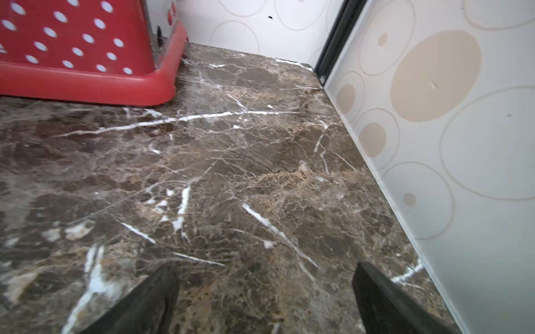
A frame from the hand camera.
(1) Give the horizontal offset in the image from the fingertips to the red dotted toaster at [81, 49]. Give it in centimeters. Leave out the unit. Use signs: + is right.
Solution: -15.9
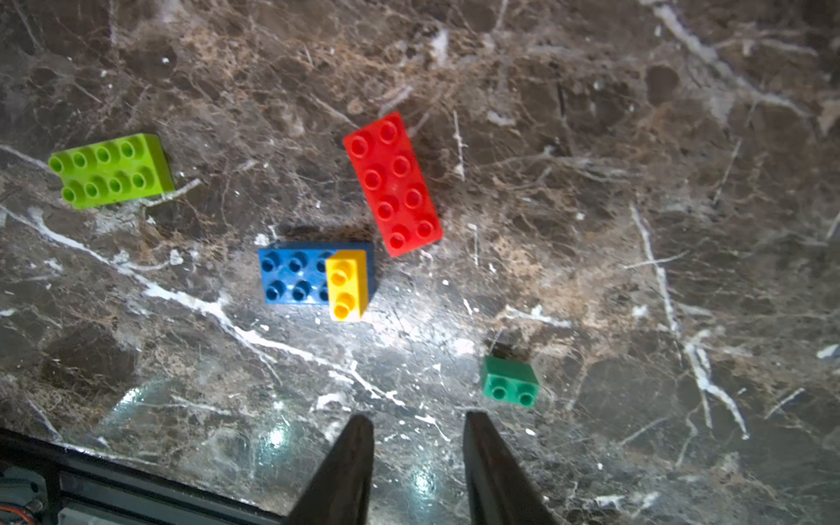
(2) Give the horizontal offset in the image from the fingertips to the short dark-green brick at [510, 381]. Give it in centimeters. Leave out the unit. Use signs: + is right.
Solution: 5.5
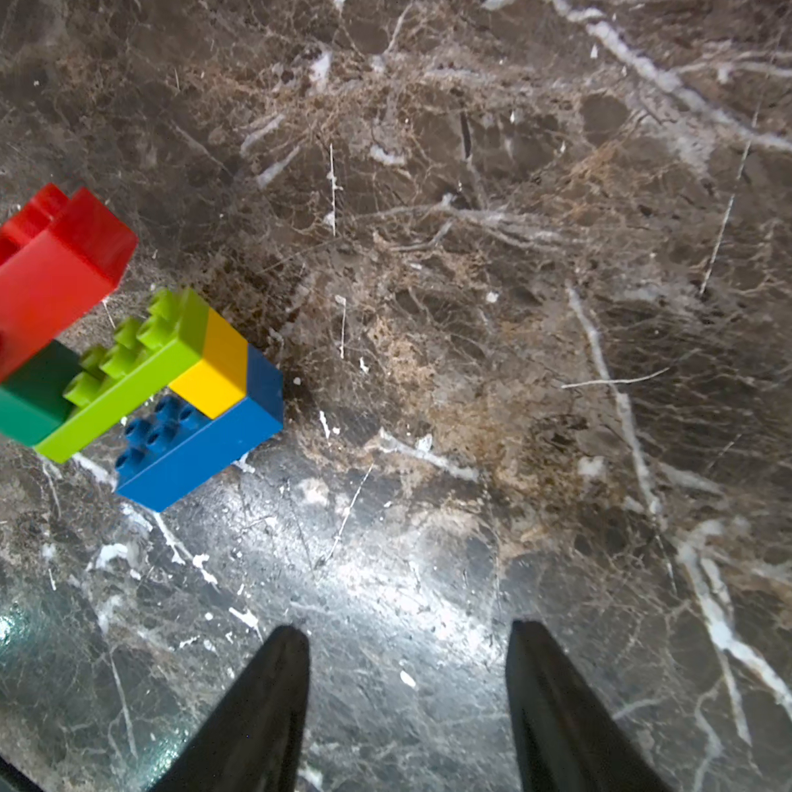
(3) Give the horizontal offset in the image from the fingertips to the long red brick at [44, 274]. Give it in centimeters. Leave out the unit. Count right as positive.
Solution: -9.5
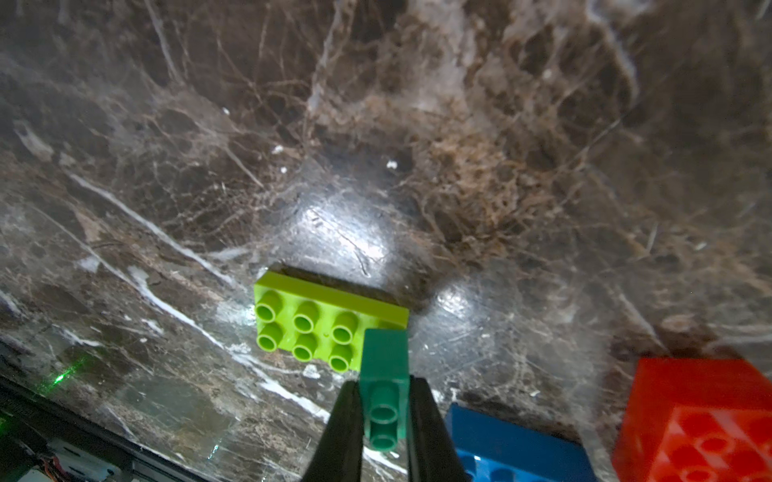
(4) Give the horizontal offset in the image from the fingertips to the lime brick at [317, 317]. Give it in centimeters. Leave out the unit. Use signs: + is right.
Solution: -2.8
